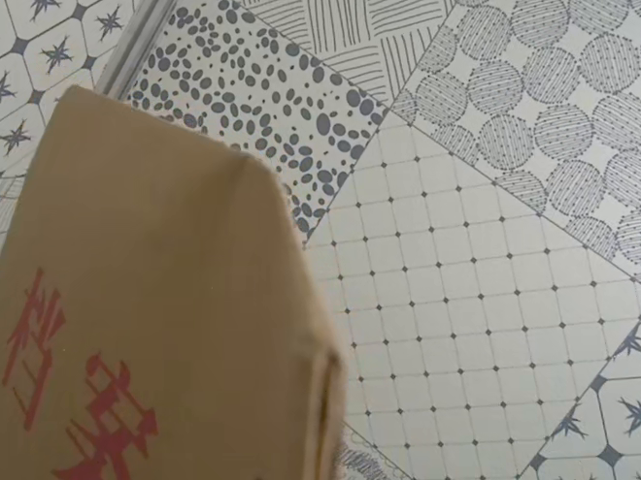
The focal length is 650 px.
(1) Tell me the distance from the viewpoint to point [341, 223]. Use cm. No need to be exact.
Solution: About 83 centimetres from the camera.
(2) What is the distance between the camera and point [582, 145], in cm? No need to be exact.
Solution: About 75 centimetres.
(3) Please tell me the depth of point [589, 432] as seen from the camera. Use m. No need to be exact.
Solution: Maybe 0.79 metres.
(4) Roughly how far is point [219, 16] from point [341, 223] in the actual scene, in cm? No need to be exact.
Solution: Somewhere around 30 centimetres.
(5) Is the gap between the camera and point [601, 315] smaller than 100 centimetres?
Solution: Yes.
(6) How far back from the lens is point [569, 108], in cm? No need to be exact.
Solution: I'd say 75 centimetres.
